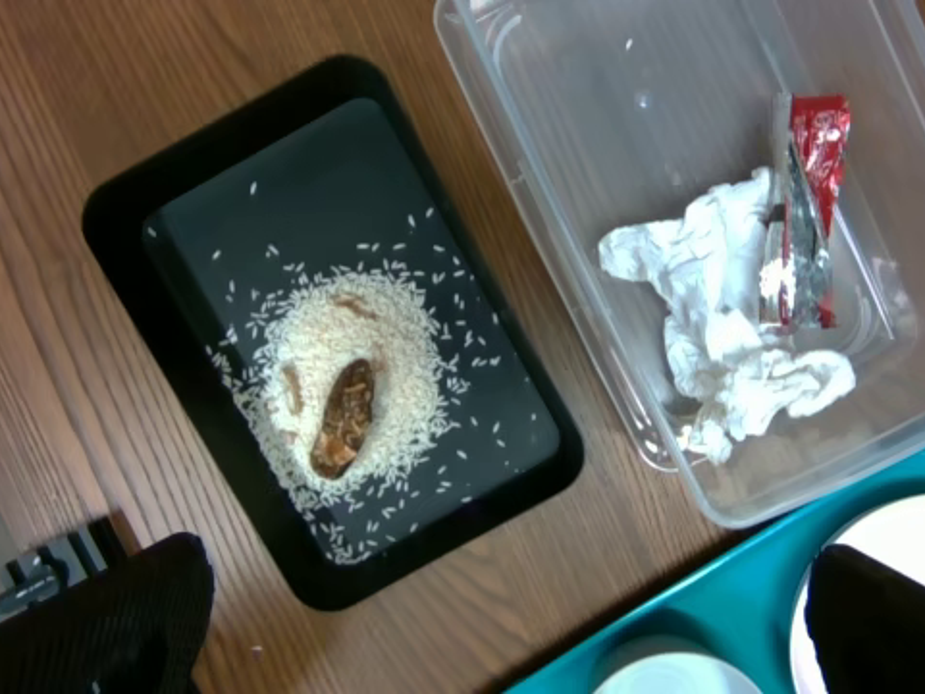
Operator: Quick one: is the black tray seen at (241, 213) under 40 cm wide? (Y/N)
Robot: Y.
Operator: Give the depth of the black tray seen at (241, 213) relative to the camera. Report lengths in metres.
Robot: 0.374
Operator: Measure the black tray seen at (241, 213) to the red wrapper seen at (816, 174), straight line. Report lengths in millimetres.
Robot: 329
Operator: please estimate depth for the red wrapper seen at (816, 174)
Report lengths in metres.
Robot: 0.337
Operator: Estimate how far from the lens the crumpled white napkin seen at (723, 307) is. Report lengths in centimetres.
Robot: 34.0
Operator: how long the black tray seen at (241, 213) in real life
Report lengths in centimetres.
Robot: 28.4
